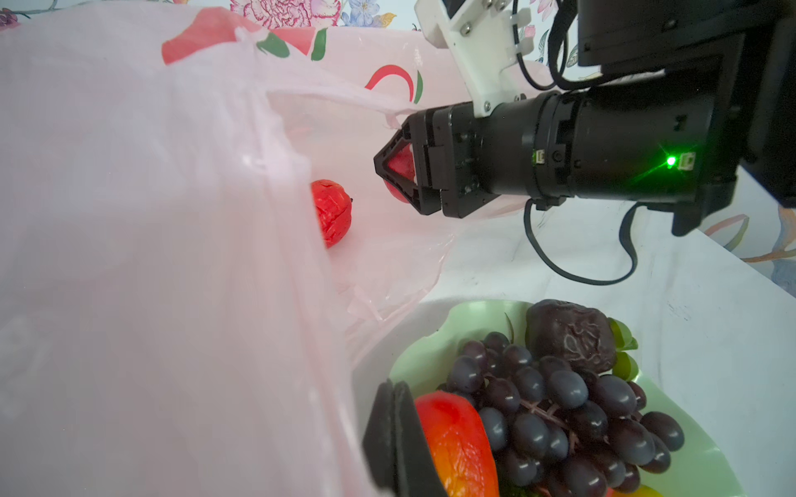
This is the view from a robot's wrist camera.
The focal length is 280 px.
How should I move — left/right, up/down — so the gripper aims at the small glossy red fruit seen at <401, 166>? (Unit: m) Round it.
Right 0.01 m and up 0.04 m.

What lateral and vertical jog brings the TCP onto the line toward the pale green scalloped plate seen at <706, 469>? (Unit: m) Round it.
Right 0.20 m and down 0.11 m.

How far is the pale green scalloped plate seen at <706, 469> from where the picture was taken? (Unit: m) Round it.
About 0.18 m.

how far do the fingers have to go forward to get to the small glossy red fruit seen at <401, 166>
(Unit: m) Round it.
About 0.17 m.

